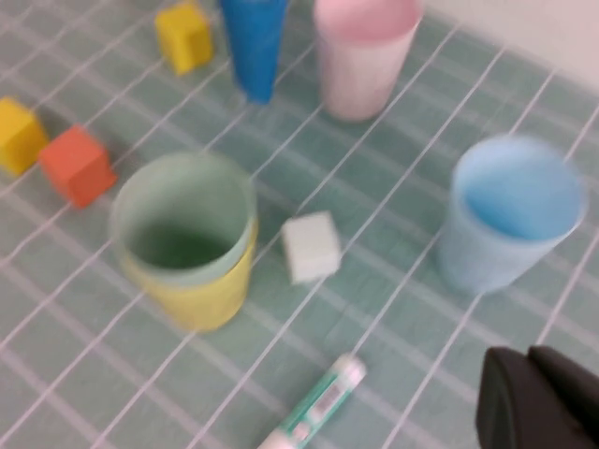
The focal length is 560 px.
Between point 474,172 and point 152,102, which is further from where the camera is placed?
point 152,102

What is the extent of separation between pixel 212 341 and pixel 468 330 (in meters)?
0.194

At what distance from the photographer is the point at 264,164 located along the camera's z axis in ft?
1.651

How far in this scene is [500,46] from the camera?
56.1 centimetres

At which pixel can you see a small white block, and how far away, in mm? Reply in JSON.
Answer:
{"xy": [311, 246], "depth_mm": 428}

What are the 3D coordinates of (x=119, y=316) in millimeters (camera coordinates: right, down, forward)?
(-132, 64, 433)

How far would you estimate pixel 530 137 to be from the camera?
0.524 m

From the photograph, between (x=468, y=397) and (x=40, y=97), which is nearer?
(x=468, y=397)

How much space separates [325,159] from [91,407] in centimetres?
27.7

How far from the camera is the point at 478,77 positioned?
0.561m

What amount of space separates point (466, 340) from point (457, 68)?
0.282 meters

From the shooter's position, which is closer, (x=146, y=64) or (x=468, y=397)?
(x=468, y=397)

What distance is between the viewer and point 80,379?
1.341ft

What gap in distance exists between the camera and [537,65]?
0.549 meters

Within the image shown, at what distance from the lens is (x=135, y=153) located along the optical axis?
1.665 feet

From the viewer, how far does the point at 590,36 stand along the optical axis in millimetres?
494

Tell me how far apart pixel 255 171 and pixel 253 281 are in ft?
0.345

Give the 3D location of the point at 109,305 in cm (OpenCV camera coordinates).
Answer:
(-14.1, 5.6, 43.7)
